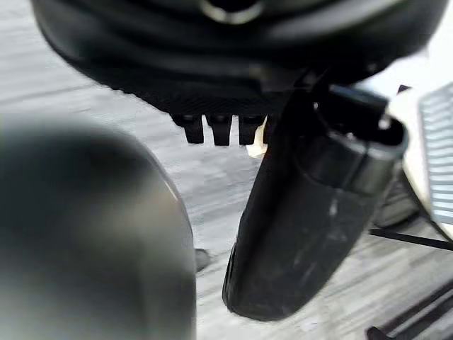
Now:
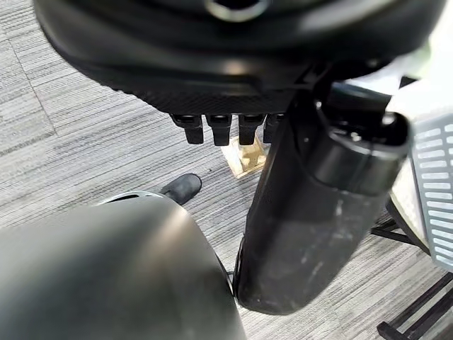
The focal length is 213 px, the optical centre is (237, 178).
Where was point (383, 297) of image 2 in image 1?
[375, 301]
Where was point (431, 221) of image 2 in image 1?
[430, 176]
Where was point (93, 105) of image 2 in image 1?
hidden
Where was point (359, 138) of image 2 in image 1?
on the gripper
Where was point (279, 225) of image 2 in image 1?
on the gripper
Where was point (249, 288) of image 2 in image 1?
on the gripper
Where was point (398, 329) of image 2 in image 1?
[386, 336]
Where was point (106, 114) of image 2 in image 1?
hidden
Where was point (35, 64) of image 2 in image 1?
hidden
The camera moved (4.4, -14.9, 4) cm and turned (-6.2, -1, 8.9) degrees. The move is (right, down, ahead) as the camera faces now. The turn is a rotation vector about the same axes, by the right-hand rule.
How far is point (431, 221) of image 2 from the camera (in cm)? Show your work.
Match in image 1: (430, 176)
Lens distortion: small
With the camera's turn undone = (430, 176) rotated by (6.2, 1, -8.9) degrees = (435, 122)
Parallax in y = 122 - 221 = -99 px
Pixels from centre = 122 - 178 = -56 px
Depth = (focal length · move down - pixels from centre · move ahead) / parallax = (213 · (-14.9) - (-56) · 4) / (-99) = (-3173.7 - (-224)) / (-99) = -2949.7 / (-99) = 29.8 cm
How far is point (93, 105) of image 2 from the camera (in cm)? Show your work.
Match in image 1: hidden, so can't triangulate
Depth by eye ≈ 53.0 cm
